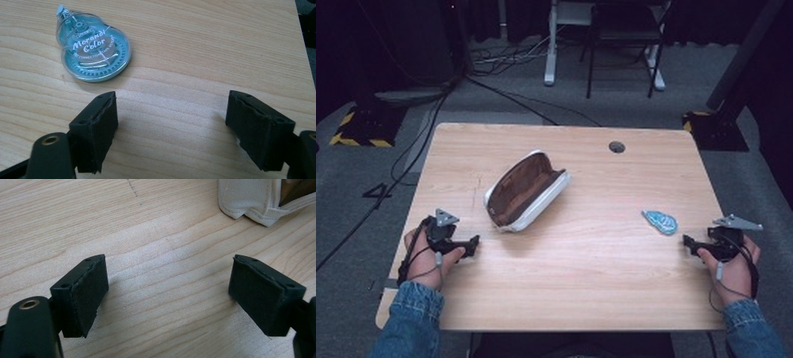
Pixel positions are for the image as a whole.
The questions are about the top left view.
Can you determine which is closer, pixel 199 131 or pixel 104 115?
pixel 104 115

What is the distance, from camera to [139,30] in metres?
0.15

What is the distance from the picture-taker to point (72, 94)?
119mm

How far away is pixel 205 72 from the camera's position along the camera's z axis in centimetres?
13.0

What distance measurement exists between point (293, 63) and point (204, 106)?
8.9 centimetres

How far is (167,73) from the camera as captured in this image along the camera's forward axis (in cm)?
12.8

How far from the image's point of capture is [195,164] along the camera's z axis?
0.10 m

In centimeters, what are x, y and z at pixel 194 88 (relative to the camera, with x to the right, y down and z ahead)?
(2.8, -0.1, 12.2)

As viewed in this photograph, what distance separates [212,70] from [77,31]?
112 mm

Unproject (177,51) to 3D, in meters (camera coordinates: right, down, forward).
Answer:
(0.017, -0.033, 0.140)

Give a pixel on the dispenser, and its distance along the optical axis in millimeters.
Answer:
(95,52), 118 millimeters

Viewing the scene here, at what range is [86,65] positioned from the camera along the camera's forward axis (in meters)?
0.12

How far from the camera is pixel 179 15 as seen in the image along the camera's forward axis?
0.533 feet

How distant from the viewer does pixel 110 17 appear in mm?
162

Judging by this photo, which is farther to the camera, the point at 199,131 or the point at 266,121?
the point at 199,131

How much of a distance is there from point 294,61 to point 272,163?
11.2 centimetres

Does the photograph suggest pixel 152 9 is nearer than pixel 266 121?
No

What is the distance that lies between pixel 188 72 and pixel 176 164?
68 millimetres
